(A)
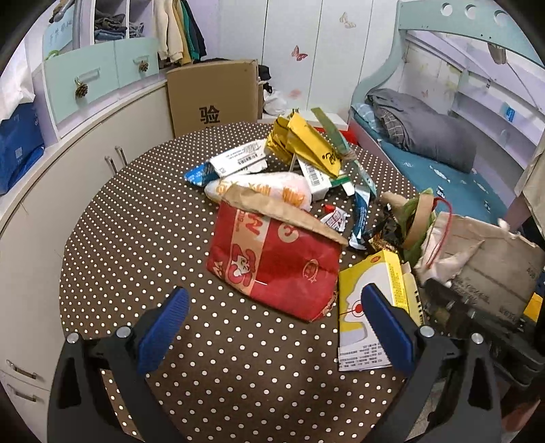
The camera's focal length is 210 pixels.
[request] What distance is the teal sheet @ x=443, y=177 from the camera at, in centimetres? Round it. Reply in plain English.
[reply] The teal sheet @ x=443, y=177 appears at a camera distance of 96 centimeters.
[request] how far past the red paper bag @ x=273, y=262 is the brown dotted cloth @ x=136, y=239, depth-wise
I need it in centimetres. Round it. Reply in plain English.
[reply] Taking the red paper bag @ x=273, y=262 as the reference, the brown dotted cloth @ x=136, y=239 is farther away by 4 centimeters.
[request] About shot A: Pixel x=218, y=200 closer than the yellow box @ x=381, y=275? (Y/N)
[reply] N.
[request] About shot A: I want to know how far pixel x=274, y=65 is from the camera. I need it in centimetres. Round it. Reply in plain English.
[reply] The distance between the lens and pixel x=274, y=65 is 127 centimeters.
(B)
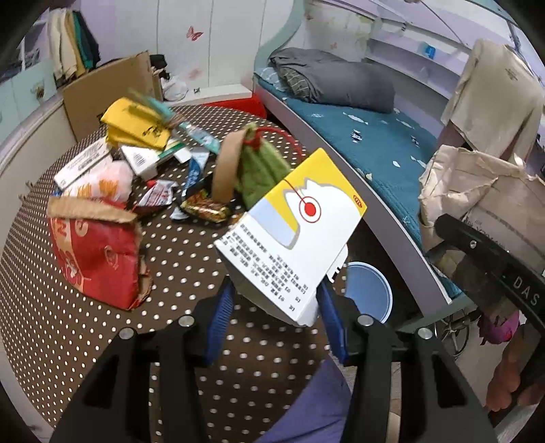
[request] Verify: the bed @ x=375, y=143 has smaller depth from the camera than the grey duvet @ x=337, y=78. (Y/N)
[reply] Y.
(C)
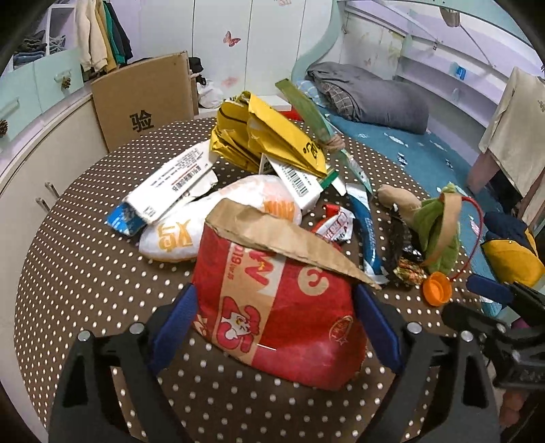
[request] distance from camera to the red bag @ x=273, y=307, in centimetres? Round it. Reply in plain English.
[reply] The red bag @ x=273, y=307 sits 9 centimeters from the camera.
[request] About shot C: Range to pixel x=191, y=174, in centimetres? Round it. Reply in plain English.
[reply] The distance between the lens and pixel x=191, y=174 is 16 centimeters.
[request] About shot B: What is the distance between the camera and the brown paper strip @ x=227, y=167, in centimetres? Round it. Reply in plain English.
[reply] From where the picture was taken, the brown paper strip @ x=227, y=167 is about 15 centimeters away.
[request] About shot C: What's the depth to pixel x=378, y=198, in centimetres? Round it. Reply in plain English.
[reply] Relative to the camera, pixel x=378, y=198 sits at a depth of 21 centimeters.
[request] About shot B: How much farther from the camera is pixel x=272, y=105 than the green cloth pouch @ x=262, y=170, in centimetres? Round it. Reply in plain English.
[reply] How much farther pixel x=272, y=105 is than the green cloth pouch @ x=262, y=170 from the camera: 113 centimeters.
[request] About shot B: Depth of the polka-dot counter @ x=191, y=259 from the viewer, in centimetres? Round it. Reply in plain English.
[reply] The camera is separated from the polka-dot counter @ x=191, y=259 by 16 centimeters.
